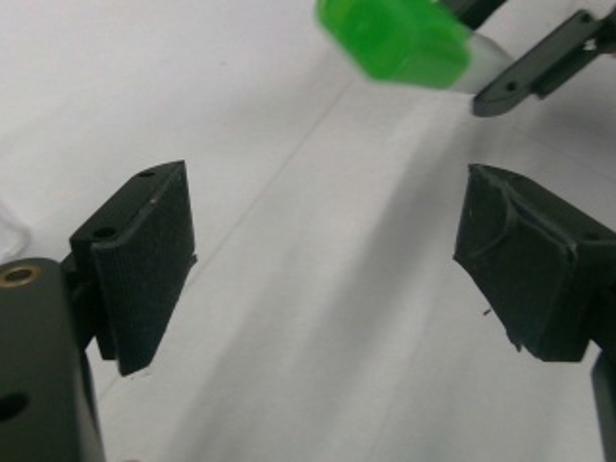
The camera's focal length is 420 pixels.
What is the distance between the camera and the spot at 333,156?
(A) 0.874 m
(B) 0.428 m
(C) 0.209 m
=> C
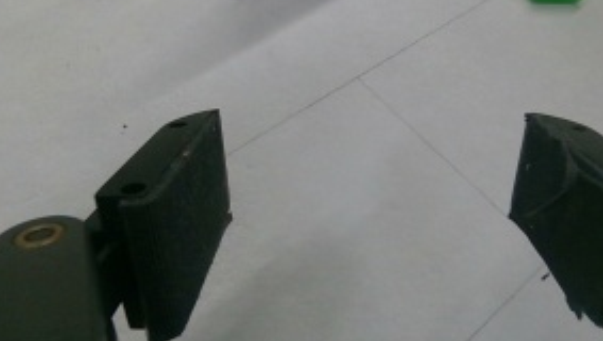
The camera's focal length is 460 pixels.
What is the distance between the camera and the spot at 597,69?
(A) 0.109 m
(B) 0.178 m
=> B
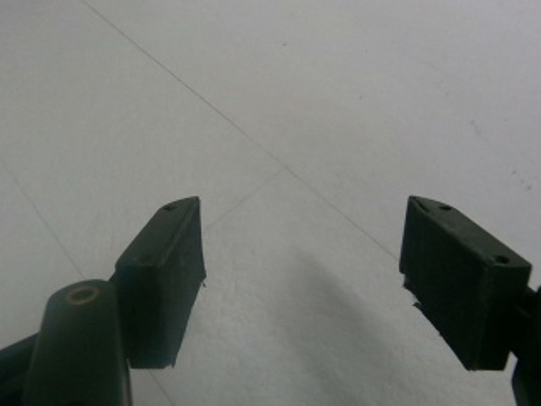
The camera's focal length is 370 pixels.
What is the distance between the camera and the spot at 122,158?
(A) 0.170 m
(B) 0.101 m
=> A
